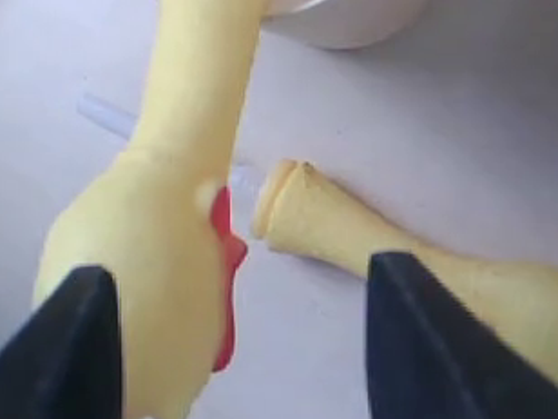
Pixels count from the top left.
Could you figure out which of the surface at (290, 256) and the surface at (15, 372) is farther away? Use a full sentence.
Between the surface at (290, 256) and the surface at (15, 372), the more distant from the lens is the surface at (290, 256).
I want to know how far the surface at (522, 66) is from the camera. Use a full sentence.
In this image, the depth of the surface at (522, 66) is roughly 0.370 m.
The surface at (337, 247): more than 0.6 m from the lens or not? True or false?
False
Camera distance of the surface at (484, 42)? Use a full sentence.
From where the picture was taken, the surface at (484, 42) is about 0.374 m away.
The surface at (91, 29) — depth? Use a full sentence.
The surface at (91, 29) sits 0.429 m from the camera.
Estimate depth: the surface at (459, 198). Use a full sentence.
The z-distance from the camera to the surface at (459, 198) is 0.380 m.
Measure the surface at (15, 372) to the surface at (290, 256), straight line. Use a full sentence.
The distance from the surface at (15, 372) to the surface at (290, 256) is 0.312 m.
